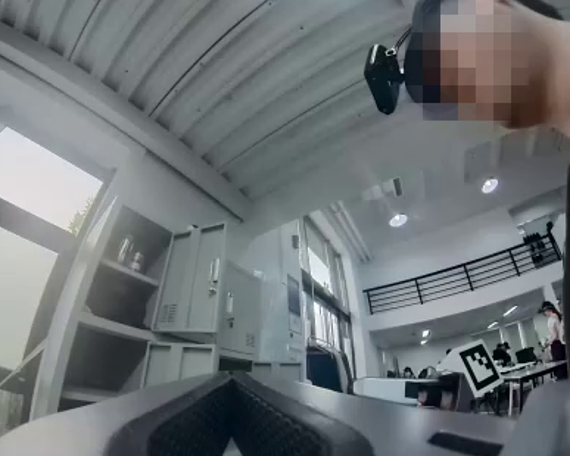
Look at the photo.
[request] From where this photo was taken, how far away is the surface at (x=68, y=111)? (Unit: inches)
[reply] 37.2 in
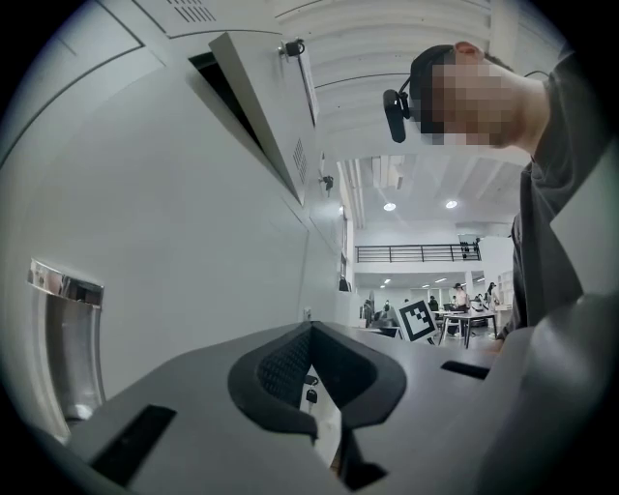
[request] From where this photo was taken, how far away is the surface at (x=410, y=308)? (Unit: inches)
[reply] 7.9 in
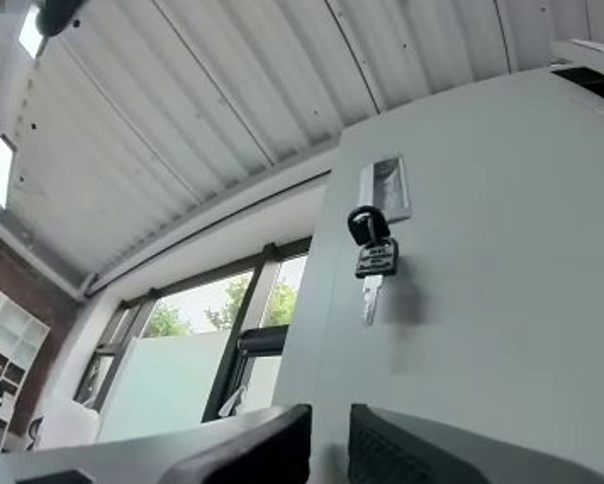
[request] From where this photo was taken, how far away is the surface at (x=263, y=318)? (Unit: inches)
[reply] 55.1 in
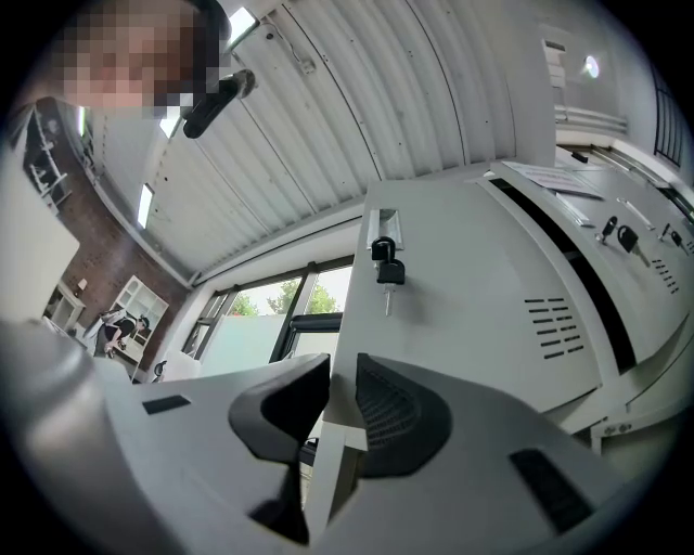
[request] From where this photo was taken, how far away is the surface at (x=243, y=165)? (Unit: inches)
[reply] 50.8 in
